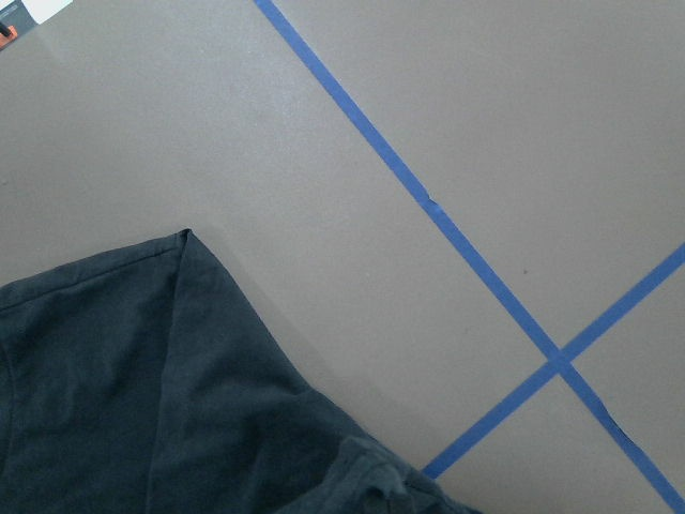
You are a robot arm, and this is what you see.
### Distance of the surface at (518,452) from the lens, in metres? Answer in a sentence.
The surface at (518,452) appears at a camera distance of 0.312 m.

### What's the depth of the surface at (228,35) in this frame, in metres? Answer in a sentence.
The distance from the camera to the surface at (228,35) is 0.346 m.

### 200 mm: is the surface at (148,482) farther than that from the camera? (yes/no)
Yes

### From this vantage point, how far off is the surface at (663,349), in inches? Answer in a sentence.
The distance between the lens and the surface at (663,349) is 12.6 in.

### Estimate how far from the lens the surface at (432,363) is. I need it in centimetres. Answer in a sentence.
Seen from the camera, the surface at (432,363) lies at a depth of 31.9 cm.

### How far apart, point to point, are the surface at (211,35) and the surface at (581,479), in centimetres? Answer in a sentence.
As the crow flies, the surface at (211,35) to the surface at (581,479) is 38.2 cm.

